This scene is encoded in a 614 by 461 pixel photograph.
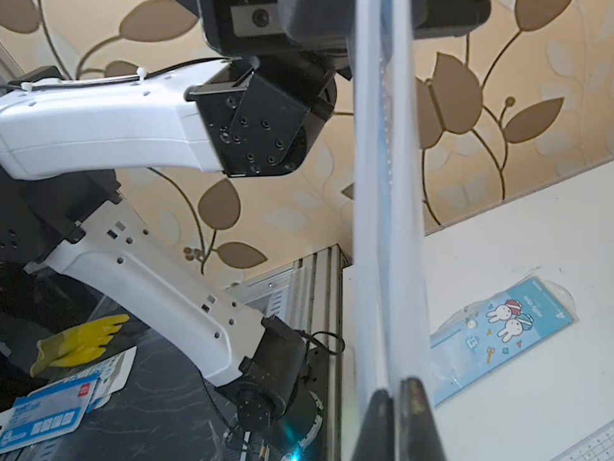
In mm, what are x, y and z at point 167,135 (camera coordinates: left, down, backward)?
(91, -61, -302)

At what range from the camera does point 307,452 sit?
0.522 meters

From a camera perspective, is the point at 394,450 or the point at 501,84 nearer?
the point at 394,450

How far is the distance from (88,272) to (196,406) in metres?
0.352

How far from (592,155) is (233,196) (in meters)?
0.656

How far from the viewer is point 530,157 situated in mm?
688

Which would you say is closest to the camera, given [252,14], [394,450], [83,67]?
[394,450]

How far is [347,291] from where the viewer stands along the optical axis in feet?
2.349

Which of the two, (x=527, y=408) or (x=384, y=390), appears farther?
(x=527, y=408)

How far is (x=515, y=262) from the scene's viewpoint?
571 mm

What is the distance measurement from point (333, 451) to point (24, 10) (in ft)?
2.252

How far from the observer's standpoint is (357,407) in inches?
22.00

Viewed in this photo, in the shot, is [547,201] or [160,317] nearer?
[160,317]

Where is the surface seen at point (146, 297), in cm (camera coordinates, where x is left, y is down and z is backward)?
(14.0, 5.3, -43.0)

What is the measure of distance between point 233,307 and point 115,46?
42.5 cm

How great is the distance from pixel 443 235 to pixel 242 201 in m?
0.362

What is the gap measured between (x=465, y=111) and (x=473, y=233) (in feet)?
0.625

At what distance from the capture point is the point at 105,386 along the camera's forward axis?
84.6cm

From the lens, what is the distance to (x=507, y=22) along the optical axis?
569 millimetres

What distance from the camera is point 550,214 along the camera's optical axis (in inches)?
23.39

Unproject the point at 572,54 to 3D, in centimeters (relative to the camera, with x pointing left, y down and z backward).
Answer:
(-42.6, -26.1, -58.5)

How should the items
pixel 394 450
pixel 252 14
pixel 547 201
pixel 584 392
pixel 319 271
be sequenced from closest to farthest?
1. pixel 394 450
2. pixel 252 14
3. pixel 584 392
4. pixel 547 201
5. pixel 319 271

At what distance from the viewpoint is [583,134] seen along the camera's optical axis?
2.150 feet
